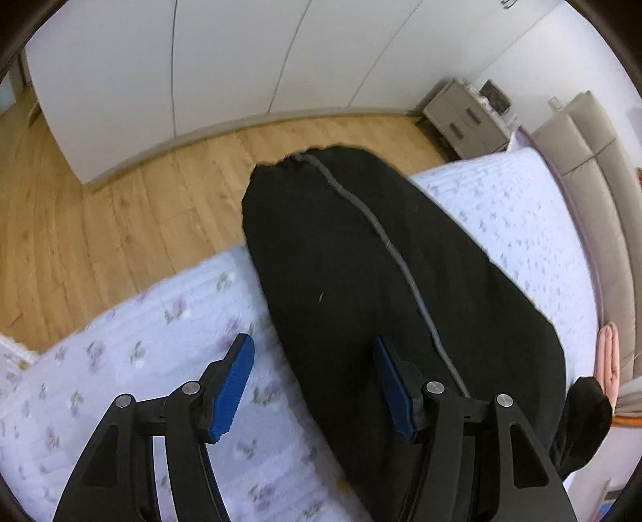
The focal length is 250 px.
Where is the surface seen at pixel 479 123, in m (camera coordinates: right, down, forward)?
(0.829, -0.758, 0.883)

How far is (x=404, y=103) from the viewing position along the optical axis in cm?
100.7

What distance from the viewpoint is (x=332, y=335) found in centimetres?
11.9

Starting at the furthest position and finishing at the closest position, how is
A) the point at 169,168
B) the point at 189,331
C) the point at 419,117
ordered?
the point at 419,117 → the point at 169,168 → the point at 189,331

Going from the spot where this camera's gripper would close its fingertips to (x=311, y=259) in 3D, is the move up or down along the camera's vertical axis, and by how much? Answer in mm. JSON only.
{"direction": "up", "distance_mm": 42}

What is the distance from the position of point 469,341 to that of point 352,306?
0.310ft

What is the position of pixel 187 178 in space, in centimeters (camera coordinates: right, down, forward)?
(-39.1, -28.6, 64.1)

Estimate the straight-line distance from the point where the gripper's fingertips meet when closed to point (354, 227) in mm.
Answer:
68

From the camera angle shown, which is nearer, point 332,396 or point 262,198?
point 332,396

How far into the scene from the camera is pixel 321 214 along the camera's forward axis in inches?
5.70

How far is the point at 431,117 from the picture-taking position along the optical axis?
1.078 meters

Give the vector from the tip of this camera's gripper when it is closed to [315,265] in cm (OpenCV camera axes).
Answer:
(0.0, -3.9, 0.0)

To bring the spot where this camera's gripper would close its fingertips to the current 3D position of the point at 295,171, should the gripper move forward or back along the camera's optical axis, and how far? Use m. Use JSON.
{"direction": "forward", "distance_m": 0.027}

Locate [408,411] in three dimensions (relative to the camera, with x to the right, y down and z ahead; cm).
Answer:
(2.9, 4.4, 6.5)

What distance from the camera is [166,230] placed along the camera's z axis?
0.584m

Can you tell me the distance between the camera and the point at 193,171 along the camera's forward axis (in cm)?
65.4

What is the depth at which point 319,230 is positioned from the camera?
0.459 ft

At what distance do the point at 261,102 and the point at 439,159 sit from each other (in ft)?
3.302

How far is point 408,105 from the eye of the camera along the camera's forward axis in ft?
3.395

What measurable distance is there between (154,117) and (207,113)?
165mm

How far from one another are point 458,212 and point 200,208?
2.111ft

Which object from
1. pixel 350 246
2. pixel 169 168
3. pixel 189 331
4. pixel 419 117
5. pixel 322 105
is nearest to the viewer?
pixel 189 331

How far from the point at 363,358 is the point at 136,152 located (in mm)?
829

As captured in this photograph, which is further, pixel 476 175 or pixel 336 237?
pixel 476 175

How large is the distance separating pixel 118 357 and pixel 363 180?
18.5cm

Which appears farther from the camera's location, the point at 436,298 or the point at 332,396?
the point at 436,298

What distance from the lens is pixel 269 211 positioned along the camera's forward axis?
14.2 centimetres
